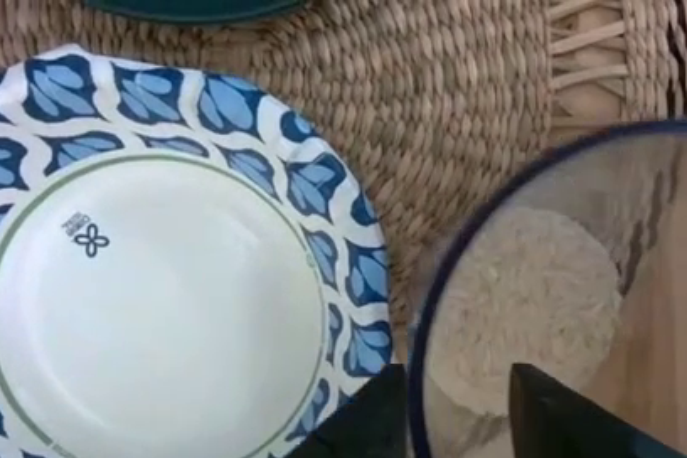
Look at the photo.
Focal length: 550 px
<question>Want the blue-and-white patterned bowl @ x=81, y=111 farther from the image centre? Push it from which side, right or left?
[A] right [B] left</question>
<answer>A</answer>
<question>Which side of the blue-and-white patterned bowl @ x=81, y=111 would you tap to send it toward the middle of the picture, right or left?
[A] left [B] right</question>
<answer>A</answer>
